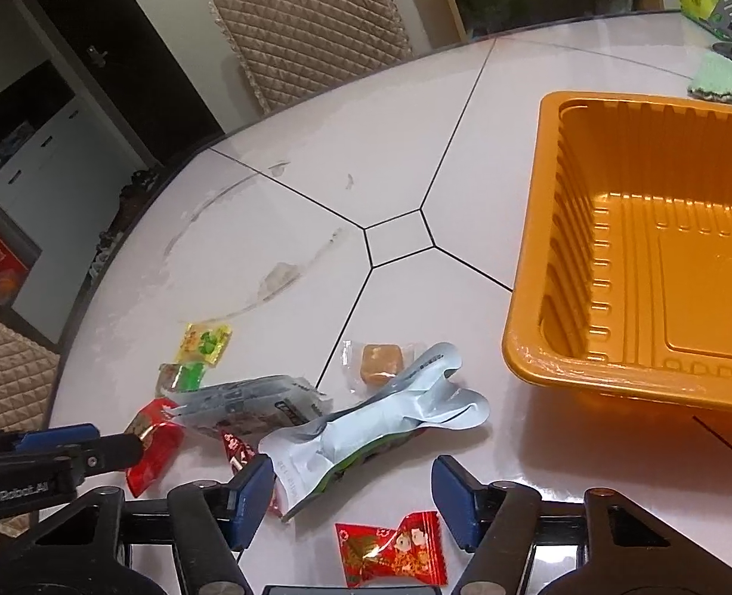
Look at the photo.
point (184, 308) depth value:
35.6 centimeters
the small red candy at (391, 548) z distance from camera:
16.1 centimeters
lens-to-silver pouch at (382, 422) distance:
19.6 centimeters
